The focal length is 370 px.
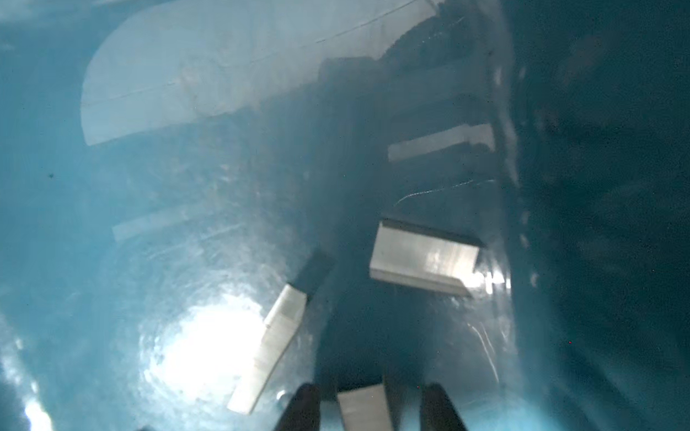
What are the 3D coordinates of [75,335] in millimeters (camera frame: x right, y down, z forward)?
(-68, 28, 102)

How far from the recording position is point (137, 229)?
0.093 metres

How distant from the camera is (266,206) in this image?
9.0 centimetres

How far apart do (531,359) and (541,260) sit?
2.8 cm

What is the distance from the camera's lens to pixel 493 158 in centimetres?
8.6

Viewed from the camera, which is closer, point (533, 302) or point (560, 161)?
point (560, 161)

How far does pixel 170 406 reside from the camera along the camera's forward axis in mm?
106

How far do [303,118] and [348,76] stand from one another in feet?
0.044

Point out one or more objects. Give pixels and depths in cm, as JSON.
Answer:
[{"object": "glossy teal tray", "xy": [33, 215], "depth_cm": 9.3}]

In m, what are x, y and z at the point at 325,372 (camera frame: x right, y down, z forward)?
(-0.005, 0.039, 0.103)

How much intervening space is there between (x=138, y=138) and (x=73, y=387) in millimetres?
67

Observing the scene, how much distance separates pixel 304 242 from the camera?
9.3 centimetres

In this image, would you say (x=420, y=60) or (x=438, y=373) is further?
(x=438, y=373)

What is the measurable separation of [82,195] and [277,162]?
4.6 cm

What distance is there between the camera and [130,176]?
0.290 feet

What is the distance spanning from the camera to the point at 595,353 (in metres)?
0.079

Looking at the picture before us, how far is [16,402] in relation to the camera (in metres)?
0.105
